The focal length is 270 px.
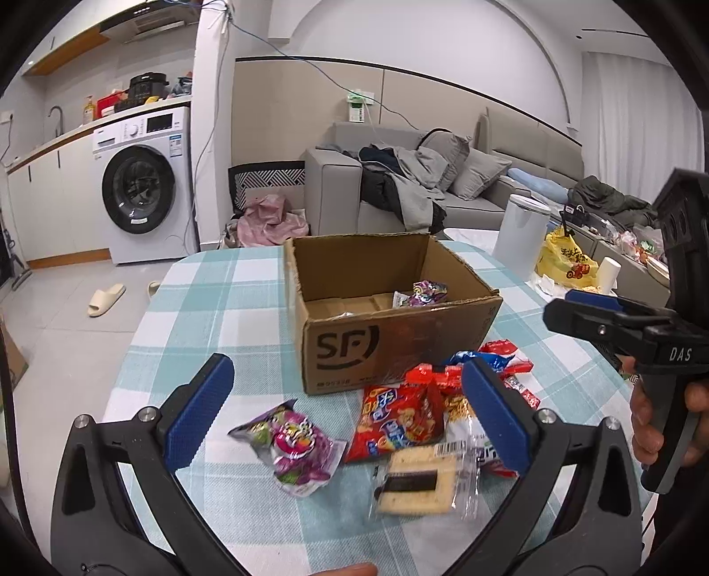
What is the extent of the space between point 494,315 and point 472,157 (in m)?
1.89

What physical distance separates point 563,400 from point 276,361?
0.40 metres

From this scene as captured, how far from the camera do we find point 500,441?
0.07 m

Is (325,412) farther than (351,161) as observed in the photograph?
No

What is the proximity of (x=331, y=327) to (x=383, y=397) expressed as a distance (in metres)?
0.09

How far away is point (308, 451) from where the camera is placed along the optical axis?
0.18 meters

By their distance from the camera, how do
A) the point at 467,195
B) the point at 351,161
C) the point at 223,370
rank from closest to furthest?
1. the point at 223,370
2. the point at 351,161
3. the point at 467,195

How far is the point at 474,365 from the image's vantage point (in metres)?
0.10

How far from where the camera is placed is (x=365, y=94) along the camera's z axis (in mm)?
1821

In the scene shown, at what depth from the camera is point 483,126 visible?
2186mm

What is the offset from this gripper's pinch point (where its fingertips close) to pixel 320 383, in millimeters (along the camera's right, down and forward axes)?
(-28, 76, 141)

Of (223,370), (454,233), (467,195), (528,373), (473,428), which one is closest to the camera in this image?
(223,370)

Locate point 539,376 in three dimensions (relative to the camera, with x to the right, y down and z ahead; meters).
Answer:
(0.275, 0.141, 0.300)

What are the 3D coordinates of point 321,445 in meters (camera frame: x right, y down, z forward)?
(-0.023, 0.141, 0.198)

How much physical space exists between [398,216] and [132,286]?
154.2 cm

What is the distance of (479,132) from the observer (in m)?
2.23

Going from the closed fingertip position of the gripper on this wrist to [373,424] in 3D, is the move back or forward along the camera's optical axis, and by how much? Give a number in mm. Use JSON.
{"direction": "forward", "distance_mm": 88}

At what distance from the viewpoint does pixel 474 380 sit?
0.09 m

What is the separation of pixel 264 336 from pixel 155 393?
17.1cm

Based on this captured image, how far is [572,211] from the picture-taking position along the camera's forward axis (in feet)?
3.44

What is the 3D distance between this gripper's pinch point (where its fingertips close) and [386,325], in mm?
119

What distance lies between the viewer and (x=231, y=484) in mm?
179

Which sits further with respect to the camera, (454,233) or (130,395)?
(454,233)

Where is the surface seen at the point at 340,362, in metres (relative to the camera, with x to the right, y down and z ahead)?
(-0.007, 0.083, 0.259)

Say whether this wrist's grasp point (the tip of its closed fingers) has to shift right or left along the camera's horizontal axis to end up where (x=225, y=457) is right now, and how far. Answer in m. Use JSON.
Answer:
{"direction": "left", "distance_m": 0.118}

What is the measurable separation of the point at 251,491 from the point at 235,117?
219.3 cm
